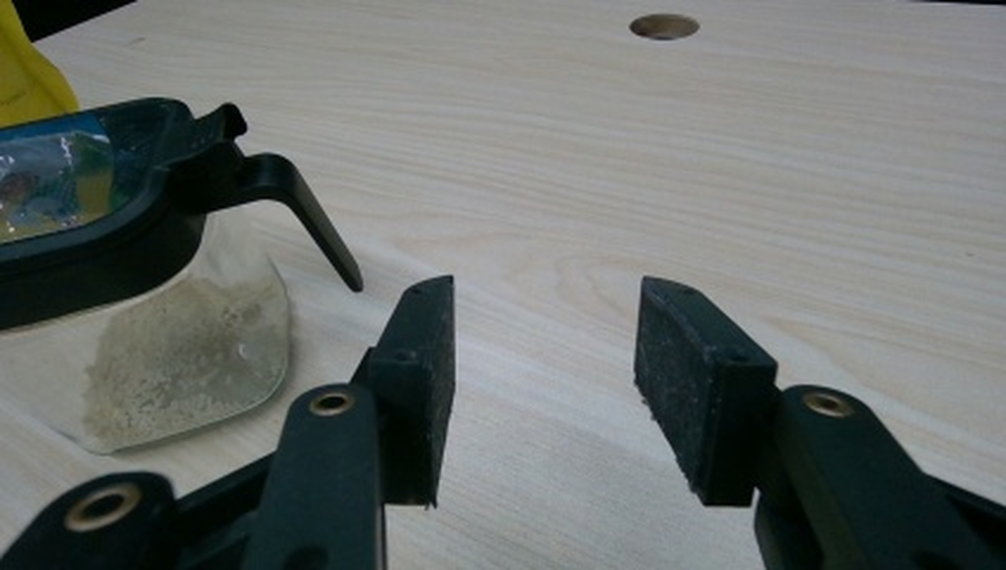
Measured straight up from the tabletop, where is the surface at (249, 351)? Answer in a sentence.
It's 2 cm up.

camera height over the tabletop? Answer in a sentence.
The camera is at 16 cm.

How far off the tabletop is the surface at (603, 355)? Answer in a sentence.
It's 0 cm up.

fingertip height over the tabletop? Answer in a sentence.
The tips are 7 cm up.

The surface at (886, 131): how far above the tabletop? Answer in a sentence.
Its height is 0 cm.

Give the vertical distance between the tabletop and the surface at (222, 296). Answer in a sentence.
Its height is 5 cm.

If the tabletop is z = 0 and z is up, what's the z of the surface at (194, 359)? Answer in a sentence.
It's 3 cm up.

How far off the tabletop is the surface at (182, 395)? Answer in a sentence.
Its height is 2 cm.

